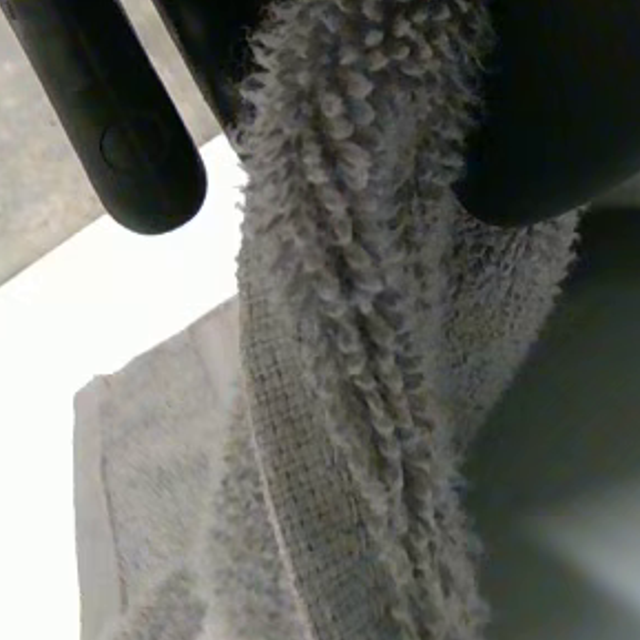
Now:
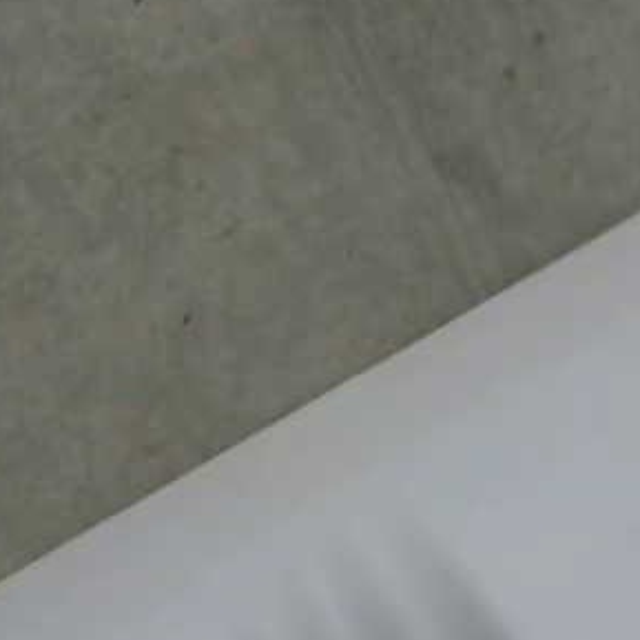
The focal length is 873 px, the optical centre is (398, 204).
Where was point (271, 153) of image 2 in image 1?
out of view
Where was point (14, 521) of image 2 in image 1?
out of view
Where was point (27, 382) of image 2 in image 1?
out of view
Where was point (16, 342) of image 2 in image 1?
out of view
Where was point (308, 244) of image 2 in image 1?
[9, 122]
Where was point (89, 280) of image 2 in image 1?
out of view
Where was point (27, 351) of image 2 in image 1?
out of view
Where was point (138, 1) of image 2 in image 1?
out of view
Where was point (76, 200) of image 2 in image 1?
out of view
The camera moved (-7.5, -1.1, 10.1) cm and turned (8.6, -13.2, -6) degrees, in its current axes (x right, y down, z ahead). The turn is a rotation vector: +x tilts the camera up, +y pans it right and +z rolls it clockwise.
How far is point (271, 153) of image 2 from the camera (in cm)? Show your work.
In image 1: out of view, so can't triangulate
Estimated depth ≈ 64.3 cm
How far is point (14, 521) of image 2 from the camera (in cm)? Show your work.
In image 1: out of view, so can't triangulate
Estimated depth ≈ 60.1 cm
